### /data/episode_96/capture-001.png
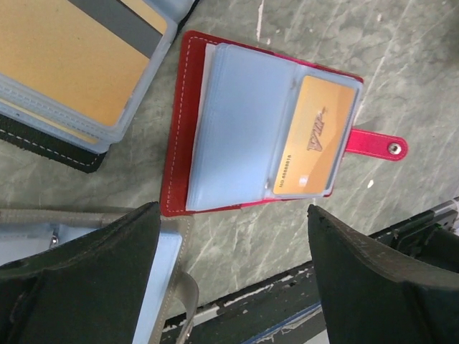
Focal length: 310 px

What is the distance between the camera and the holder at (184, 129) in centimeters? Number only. 17.2
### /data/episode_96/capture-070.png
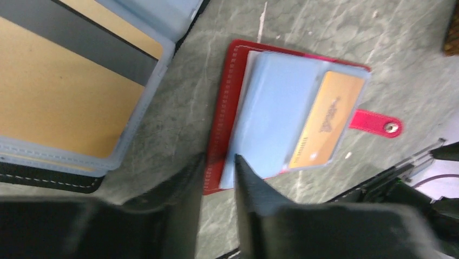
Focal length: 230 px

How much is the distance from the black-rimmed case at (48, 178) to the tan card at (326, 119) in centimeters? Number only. 18.5
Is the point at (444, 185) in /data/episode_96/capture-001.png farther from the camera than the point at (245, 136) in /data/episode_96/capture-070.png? yes
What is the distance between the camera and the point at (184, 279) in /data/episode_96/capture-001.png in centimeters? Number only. 21.1
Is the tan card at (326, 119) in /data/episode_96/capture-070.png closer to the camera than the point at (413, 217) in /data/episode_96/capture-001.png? yes
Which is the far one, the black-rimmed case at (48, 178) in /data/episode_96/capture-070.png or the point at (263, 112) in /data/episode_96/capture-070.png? point at (263, 112) in /data/episode_96/capture-070.png
